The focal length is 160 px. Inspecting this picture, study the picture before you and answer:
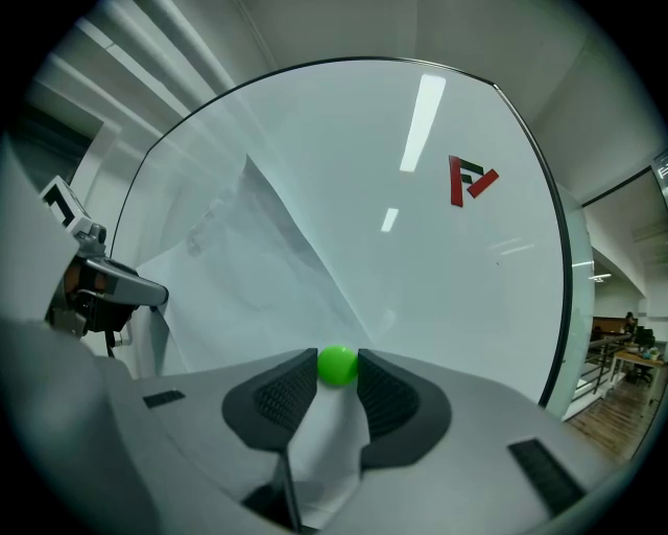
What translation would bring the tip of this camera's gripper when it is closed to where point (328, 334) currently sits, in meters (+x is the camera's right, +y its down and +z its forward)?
(0.002, -0.005, 0.002)

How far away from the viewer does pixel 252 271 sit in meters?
0.125

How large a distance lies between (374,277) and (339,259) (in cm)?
2.8

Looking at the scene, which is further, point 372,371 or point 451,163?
point 451,163

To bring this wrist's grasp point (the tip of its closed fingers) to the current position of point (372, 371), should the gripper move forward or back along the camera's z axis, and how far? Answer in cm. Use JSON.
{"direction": "back", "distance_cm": 2.4}

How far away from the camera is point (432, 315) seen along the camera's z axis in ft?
0.321

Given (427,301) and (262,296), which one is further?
(262,296)

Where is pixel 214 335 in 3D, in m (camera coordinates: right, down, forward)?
(-0.116, 0.065, 0.123)

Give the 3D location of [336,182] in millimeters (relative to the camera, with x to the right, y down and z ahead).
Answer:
(1, -73, 124)

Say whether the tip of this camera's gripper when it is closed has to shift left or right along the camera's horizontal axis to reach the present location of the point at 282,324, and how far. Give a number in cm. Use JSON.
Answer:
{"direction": "left", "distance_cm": 3.4}

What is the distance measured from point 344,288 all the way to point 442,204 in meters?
0.102

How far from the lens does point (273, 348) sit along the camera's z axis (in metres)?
0.122

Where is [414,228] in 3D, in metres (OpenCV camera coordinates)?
(0.059, -0.030, 0.108)

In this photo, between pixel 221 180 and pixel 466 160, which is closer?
pixel 466 160

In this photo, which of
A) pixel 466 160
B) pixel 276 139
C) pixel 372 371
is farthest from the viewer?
pixel 276 139

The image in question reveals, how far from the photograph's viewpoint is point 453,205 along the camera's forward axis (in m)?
0.105

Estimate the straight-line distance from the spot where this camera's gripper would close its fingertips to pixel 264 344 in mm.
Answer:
54

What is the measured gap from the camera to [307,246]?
0.395ft

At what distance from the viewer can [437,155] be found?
112 millimetres

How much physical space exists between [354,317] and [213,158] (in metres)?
0.280

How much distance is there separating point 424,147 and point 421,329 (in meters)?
0.159

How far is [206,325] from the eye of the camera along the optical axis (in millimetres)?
126

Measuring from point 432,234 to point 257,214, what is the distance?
0.148 m

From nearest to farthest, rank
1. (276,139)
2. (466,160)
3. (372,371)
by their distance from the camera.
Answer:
(372,371) → (466,160) → (276,139)

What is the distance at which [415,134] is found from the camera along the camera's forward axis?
0.119 metres

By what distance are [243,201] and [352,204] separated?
10.6 cm

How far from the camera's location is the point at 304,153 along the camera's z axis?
136mm
